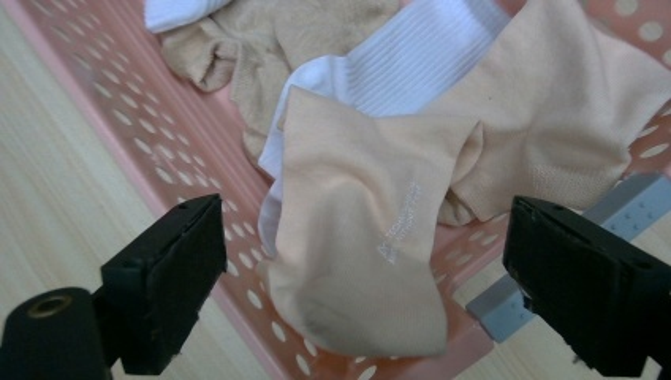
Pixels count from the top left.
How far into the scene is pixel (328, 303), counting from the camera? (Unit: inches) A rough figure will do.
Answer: 5 inches.
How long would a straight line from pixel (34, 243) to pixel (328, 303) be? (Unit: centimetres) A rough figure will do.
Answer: 20 centimetres.
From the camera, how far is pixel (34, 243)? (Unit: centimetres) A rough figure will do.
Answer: 21 centimetres.
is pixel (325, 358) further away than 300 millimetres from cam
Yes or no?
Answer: No.
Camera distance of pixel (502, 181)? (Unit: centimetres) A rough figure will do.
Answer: 17 centimetres.
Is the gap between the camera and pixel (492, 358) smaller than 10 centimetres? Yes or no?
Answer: No.
